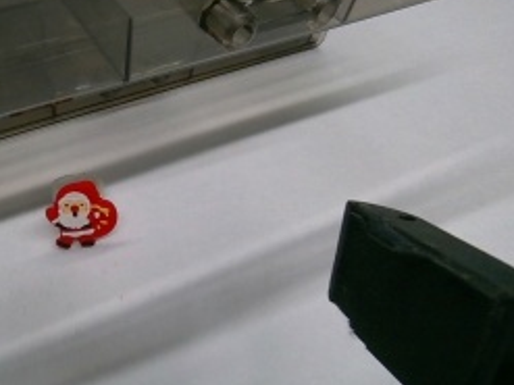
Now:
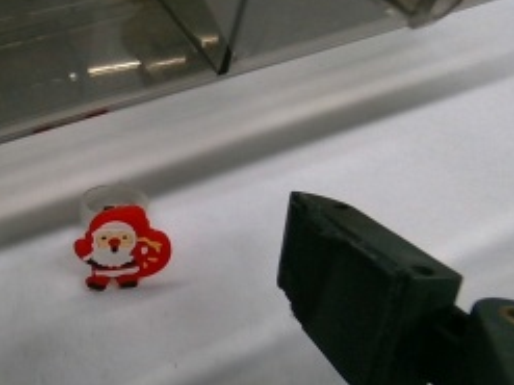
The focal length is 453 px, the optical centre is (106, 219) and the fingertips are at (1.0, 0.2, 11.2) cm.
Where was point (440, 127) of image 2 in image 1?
[331, 129]
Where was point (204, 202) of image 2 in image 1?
[148, 186]
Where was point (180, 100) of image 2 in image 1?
[131, 113]
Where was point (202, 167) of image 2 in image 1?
[148, 161]
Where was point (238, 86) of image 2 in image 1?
[178, 102]
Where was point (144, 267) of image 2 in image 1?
[98, 229]
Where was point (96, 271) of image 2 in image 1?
[63, 232]
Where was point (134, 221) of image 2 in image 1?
[88, 192]
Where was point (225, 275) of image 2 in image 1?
[162, 236]
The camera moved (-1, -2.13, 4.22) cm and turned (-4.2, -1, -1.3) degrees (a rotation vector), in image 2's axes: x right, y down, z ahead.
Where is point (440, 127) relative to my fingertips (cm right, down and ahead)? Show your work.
In image 1: (331, 129)
Lens distortion: small
Corrected for the turn = (331, 129) rotated by (4.2, 1, 1.3) degrees = (347, 98)
Parallax in x = 347 - 440 = -93 px
Pixels from centre = 347 - 106 = 241 px
Depth = (focal length * move right - pixels from centre * move ahead) / parallax = (453 * (-1) - 241 * 4.22) / (-93) = (-453 - 1017.02) / (-93) = -1470.02 / (-93) = 15.8 cm
Right of the camera: about 11.8 cm
Down from the camera: about -3.2 cm
From the fingertips = (right, down, depth) - fingertips = (11.8, -3.2, 15.8) - (1.0, 0.2, 11.2) = (10.8, -3.4, 4.6) cm
Between the fingers? no
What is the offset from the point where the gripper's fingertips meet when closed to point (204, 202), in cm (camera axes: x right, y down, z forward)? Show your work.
In image 1: (148, 186)
Lens distortion: small
Corrected for the turn = (148, 186) rotated by (4.2, 1, 1.3) degrees = (157, 153)
Parallax in y = 153 - 202 = -49 px
Pixels from centre = 153 - 219 = -66 px
Depth = (focal length * move down - pixels from centre * move ahead) / parallax = (453 * (-2.13) - (-66) * 4.22) / (-49) = (-964.89 - (-278.52)) / (-49) = -686.37 / (-49) = 14.0 cm
Right of the camera = (x - centre x) * depth / focal length = (204 - 106) * 14.0 / 453 = 3.0 cm
Down from the camera = (y - centre y) * depth / focal length = (202 - 219) * 14.0 / 453 = -0.5 cm
From the fingertips = (right, down, depth) - fingertips = (3.0, -0.5, 14.0) - (1.0, 0.2, 11.2) = (2.0, -0.7, 2.8) cm
Between the fingers? no
